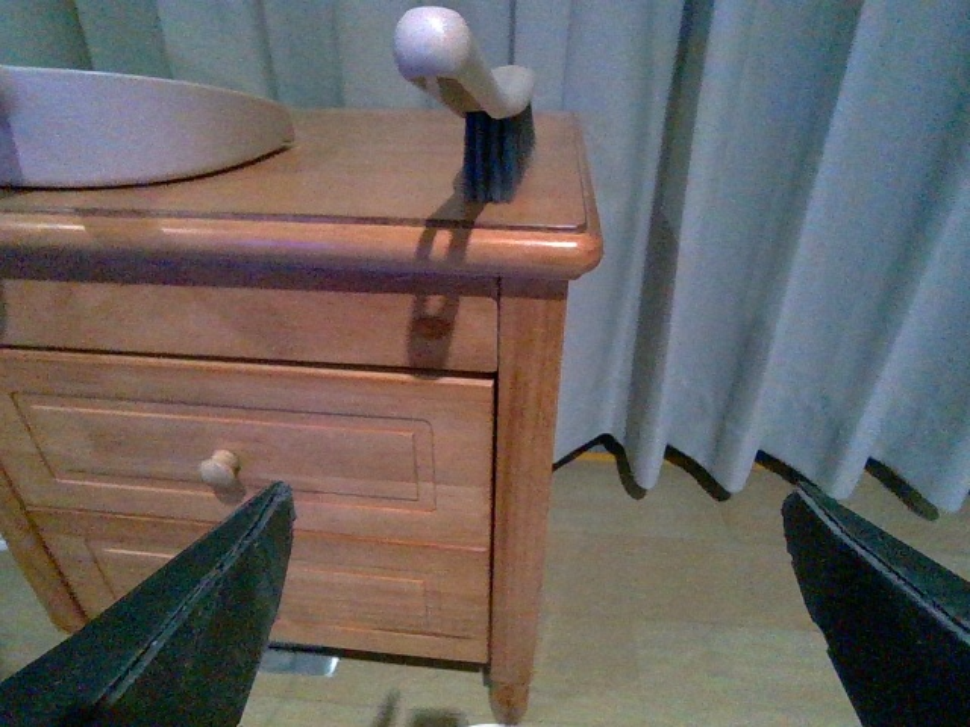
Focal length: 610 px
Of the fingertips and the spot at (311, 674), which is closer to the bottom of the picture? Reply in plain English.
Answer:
The spot at (311, 674) is closer to the bottom edge than the fingertips.
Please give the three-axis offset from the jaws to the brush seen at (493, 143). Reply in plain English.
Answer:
About 0.5 centimeters to the left, 1.1 centimeters up and 28.4 centimeters forward.
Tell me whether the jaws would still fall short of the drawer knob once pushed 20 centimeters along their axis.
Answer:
Yes
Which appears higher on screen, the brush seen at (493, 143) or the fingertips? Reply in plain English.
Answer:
In the camera image, the brush seen at (493, 143) appears higher than the fingertips.
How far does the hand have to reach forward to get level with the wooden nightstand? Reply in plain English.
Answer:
That'd be 25.1 centimeters.
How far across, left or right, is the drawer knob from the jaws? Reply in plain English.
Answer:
Something like 19.8 centimeters to the left.
